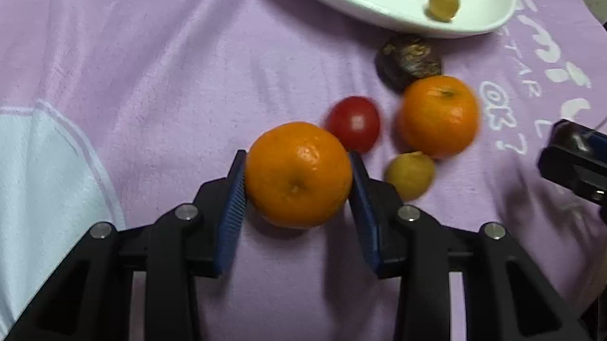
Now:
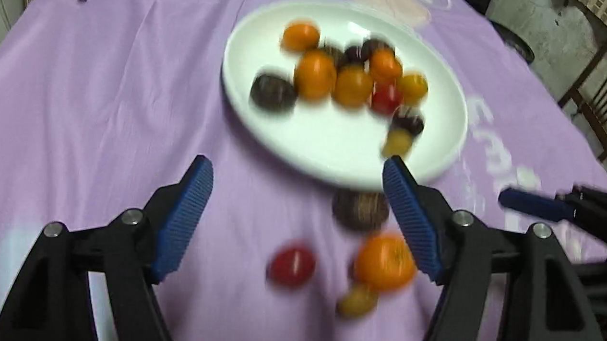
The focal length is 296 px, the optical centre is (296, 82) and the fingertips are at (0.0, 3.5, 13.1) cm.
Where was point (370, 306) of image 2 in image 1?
[424, 186]
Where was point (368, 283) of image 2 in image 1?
[424, 146]
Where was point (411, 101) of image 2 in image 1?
out of view
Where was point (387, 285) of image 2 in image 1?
[450, 140]
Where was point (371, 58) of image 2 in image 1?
out of view
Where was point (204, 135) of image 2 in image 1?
out of view
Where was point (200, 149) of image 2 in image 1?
[219, 0]
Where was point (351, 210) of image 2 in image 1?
[398, 63]
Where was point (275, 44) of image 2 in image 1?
out of view
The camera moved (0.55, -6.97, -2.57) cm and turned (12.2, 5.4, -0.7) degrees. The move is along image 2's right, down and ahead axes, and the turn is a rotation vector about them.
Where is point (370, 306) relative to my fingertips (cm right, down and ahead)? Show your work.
In image 1: (424, 186)
Lens distortion: too large to triangulate
Estimated depth ≈ 13.9 cm
Right of the camera ≈ 4.5 cm
Down from the camera ≈ 13.8 cm
From the fingertips = (right, down, depth) − fingertips = (4.5, 13.8, 13.9) − (0.0, 3.5, 13.1) = (4.5, 10.3, 0.8) cm
Between the fingers? no
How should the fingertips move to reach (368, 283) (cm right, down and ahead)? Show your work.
In image 1: (424, 146)
Lens distortion: too large to triangulate
Estimated depth ≈ 14.5 cm
Right of the camera ≈ 4.4 cm
Down from the camera ≈ 12.2 cm
From the fingertips = (right, down, depth) − fingertips = (4.4, 12.2, 14.5) − (0.0, 3.5, 13.1) = (4.4, 8.7, 1.4) cm
Between the fingers? no
